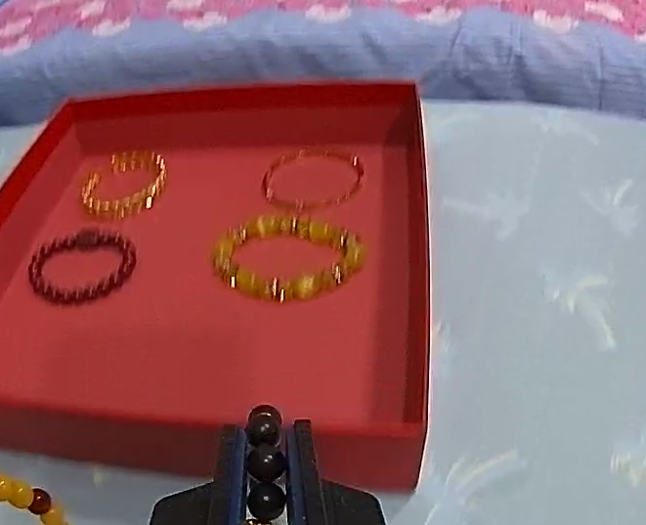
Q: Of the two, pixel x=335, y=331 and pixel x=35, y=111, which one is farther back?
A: pixel x=35, y=111
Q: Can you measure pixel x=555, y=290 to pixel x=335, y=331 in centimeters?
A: around 11.6cm
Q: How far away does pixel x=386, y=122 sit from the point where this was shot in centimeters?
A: around 38.1cm
